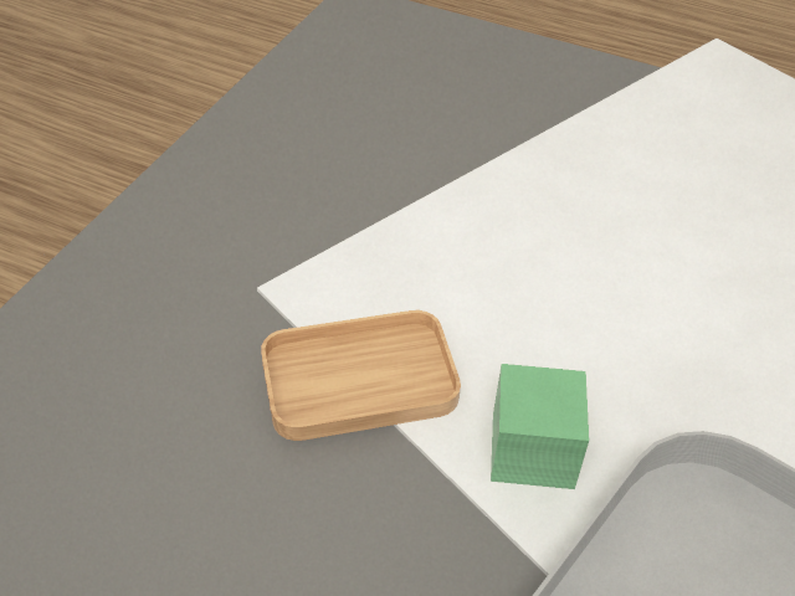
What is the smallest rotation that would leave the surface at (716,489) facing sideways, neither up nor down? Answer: 90 degrees
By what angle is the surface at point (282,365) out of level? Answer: 0 degrees
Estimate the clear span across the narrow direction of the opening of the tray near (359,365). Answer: 2.1 in
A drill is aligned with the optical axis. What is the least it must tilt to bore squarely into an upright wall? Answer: 47 degrees
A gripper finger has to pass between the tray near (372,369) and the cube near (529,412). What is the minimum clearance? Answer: 0.6 in
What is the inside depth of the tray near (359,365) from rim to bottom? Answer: 0.3 in
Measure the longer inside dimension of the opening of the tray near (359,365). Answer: 3.2 in
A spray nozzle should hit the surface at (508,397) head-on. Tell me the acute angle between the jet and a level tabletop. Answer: 90 degrees
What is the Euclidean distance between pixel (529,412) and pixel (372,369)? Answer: 3.4 in
